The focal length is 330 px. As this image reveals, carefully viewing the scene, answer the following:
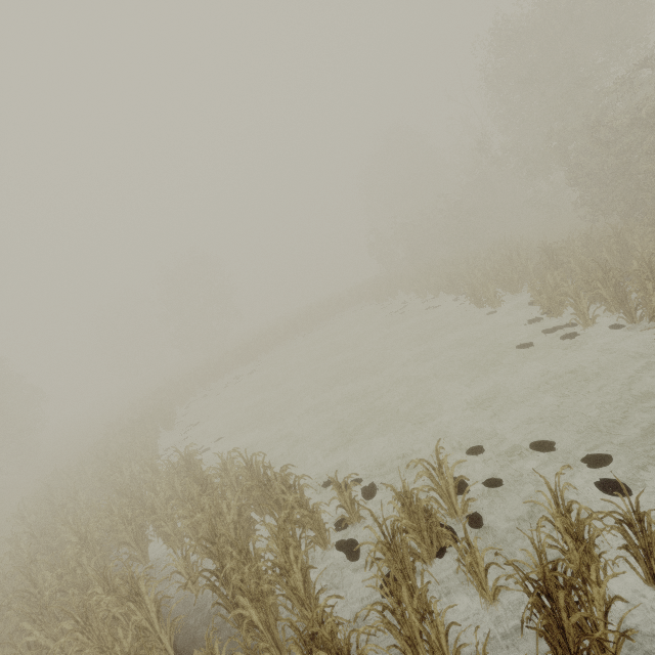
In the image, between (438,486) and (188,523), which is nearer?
(438,486)

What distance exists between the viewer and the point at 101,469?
1515cm

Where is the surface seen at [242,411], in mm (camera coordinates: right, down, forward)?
(-4958, 4898, 19000)

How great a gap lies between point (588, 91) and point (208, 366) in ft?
107

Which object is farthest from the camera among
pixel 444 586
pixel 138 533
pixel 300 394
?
pixel 300 394

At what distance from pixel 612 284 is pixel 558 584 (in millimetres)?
10022

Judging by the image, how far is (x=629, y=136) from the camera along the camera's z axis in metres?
12.7

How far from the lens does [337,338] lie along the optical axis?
25.2 metres

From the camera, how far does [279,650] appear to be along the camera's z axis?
518 centimetres

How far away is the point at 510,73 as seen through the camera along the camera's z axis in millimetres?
20422

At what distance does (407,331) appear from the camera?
19.4 m

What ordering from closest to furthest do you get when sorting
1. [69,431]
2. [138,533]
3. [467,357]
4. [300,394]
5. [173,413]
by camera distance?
1. [138,533]
2. [467,357]
3. [300,394]
4. [173,413]
5. [69,431]

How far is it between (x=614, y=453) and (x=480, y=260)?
1524cm

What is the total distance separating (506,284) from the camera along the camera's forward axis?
623 inches

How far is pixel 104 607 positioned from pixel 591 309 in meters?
15.7

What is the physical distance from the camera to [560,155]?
690 inches

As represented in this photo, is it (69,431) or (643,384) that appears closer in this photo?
(643,384)

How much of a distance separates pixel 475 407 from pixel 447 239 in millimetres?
23147

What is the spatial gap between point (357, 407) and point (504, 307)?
8.72 meters

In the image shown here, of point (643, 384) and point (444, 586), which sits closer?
point (444, 586)

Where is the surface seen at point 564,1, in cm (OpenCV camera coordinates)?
(1258, -1731, 1739)

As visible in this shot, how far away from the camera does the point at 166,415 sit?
20641 millimetres
